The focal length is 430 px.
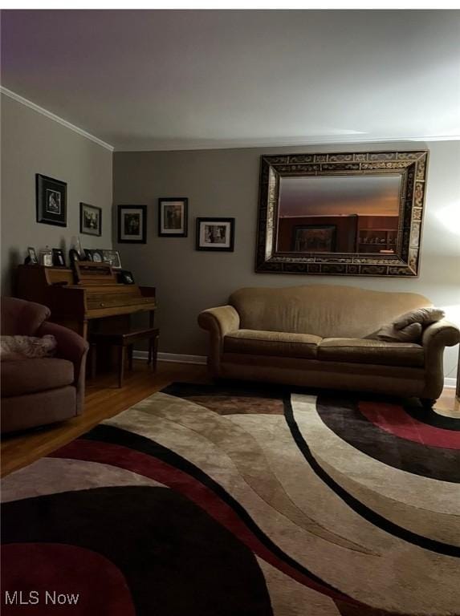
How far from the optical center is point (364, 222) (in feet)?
14.5

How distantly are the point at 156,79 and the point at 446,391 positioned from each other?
12.4 feet

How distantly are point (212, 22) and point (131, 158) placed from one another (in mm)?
2860

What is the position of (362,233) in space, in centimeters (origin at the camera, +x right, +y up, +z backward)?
(136, 77, -444)

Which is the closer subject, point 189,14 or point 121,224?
point 189,14

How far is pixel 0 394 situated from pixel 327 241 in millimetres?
3341

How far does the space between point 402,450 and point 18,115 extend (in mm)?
3873

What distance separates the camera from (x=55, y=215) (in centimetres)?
410

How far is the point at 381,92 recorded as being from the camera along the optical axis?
3.28 metres

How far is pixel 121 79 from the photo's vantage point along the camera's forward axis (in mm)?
3197

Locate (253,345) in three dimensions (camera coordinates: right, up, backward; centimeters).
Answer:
(21, -33, -383)

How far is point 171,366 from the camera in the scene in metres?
4.81

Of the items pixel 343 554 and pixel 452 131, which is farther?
pixel 452 131

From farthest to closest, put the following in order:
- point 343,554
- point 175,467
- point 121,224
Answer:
1. point 121,224
2. point 175,467
3. point 343,554

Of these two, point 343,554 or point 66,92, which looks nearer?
point 343,554

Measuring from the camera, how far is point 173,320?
504 cm

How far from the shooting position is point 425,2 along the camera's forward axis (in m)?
2.22

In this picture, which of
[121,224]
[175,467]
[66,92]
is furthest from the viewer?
[121,224]

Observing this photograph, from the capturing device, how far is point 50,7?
2.36 metres

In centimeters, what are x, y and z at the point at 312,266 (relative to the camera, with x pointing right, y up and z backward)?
(88, 44, -460)

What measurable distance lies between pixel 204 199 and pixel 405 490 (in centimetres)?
368

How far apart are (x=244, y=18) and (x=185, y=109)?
1.52 meters

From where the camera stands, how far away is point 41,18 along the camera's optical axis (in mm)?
2459
